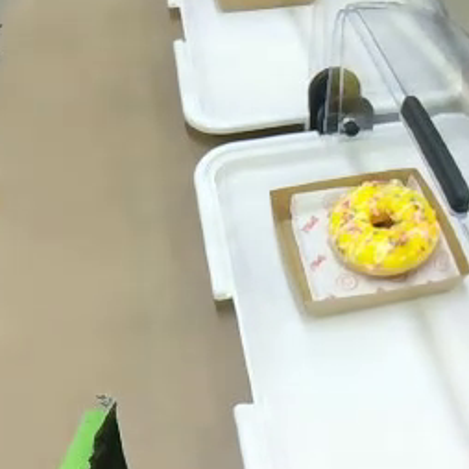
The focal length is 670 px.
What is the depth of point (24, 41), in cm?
85.2
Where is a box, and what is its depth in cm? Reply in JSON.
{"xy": [394, 288], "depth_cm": 52.7}
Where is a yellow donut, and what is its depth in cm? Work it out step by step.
Pixel: (383, 226)
Endpoints: (329, 228), (438, 228)
Span in pixels = 438 − 329 = 109 px
True span ≈ 9.4 cm
Depth = focal length × true span / span in pixels = 670 × 9.4 / 109 = 57.8 cm
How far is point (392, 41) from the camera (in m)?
0.48
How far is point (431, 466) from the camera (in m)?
0.44
